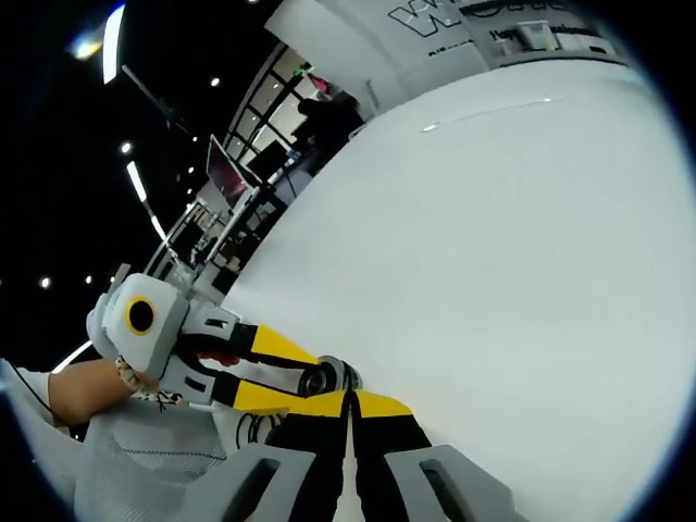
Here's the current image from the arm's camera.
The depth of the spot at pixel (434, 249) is 165 mm.
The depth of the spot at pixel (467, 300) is 122 mm.
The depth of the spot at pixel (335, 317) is 194 mm.
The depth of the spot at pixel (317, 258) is 290 mm.
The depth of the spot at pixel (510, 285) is 107 mm.
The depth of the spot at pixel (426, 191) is 220 mm.
